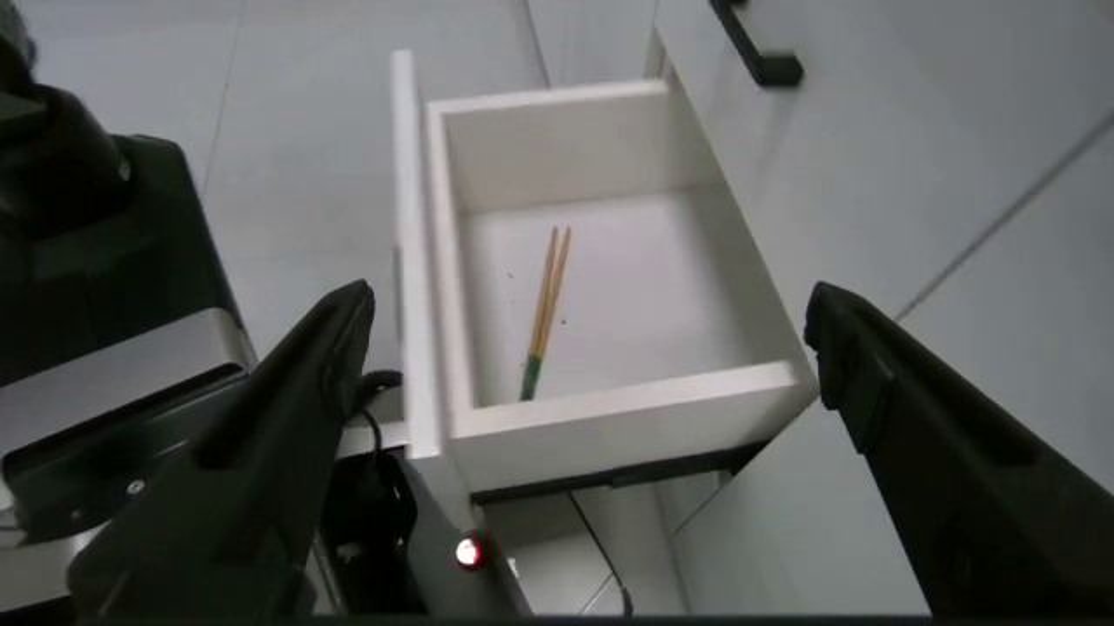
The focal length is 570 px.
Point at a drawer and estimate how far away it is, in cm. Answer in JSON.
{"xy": [679, 379], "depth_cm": 36.4}
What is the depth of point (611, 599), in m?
0.545
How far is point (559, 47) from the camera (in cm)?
98.3
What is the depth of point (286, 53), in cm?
129.8
